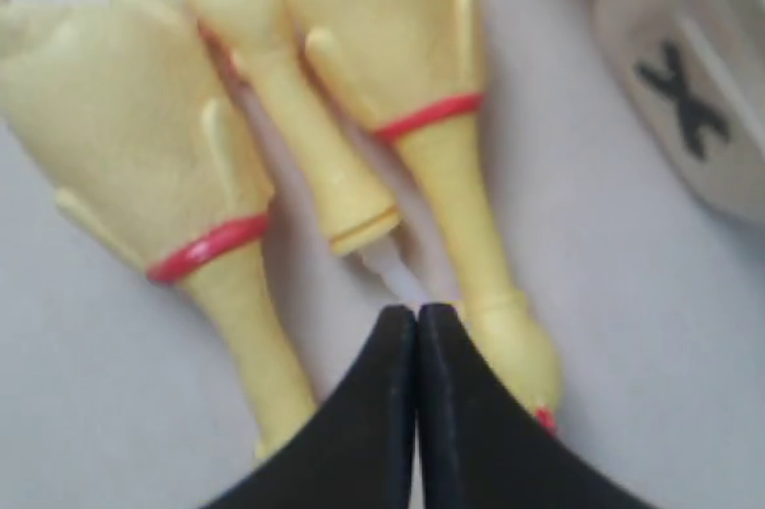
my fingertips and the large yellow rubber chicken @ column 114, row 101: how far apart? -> Estimated at 17.2 cm.
